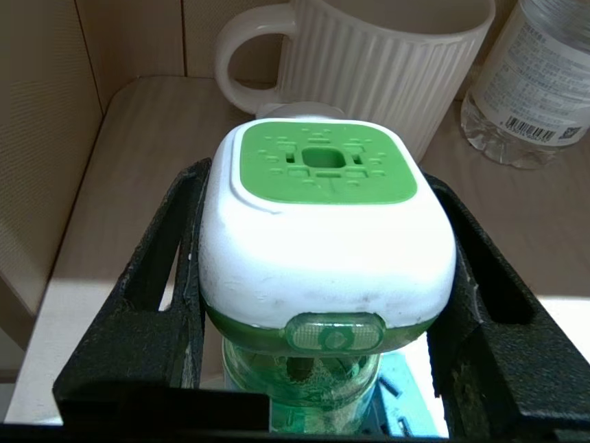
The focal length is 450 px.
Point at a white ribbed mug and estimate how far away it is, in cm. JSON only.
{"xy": [375, 55], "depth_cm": 19.3}
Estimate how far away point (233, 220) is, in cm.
7.9
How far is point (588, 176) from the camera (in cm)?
28.4
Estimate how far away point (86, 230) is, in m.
0.23
